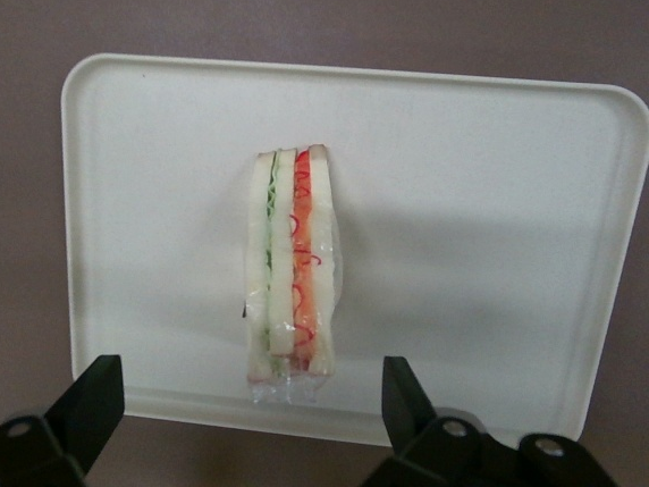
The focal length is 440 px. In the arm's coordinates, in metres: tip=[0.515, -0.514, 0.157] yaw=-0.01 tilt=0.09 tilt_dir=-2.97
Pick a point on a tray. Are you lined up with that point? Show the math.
Tray: pixel (466, 215)
Where the gripper would land: (278, 292)
Error right in the picture: about 0.120 m
Error up in the picture: about 0.029 m
Picture right, in the arm's axes = (cos(yaw), sin(yaw)) = (cos(-0.01), sin(-0.01)) = (1.000, -0.010)
Picture up, in the arm's axes = (-sin(yaw), cos(yaw)) = (0.010, 1.000)
Move = error right * picture right + error up * picture up = 0.120 * (1.000, -0.010) + 0.029 * (0.010, 1.000) = (0.120, 0.028) m
Goal = tip + move = (0.515, -0.514) + (0.120, 0.028) = (0.635, -0.486) m
Length of the move = sqrt(0.120^2 + 0.028^2) = 0.123 m
Lined up (within 0.02 m)? 0.123 >= 0.02, so no
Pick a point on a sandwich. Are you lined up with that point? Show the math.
Sandwich: pixel (293, 265)
Where the gripper would land: (278, 292)
Error right in the picture: about 0.007 m
Error up in the picture: about 0.012 m
Picture right, in the arm's axes = (cos(yaw), sin(yaw)) = (cos(-0.01), sin(-0.01)) = (1.000, -0.010)
Picture up, in the arm's axes = (-sin(yaw), cos(yaw)) = (0.010, 1.000)
Move = error right * picture right + error up * picture up = 0.007 * (1.000, -0.010) + 0.012 * (0.010, 1.000) = (0.007, 0.012) m
Goal = tip + move = (0.515, -0.514) + (0.007, 0.012) = (0.522, -0.502) m
Length of the move = sqrt(0.007^2 + 0.012^2) = 0.014 m
Lined up (within 0.02 m)? 0.014 < 0.02, so yes
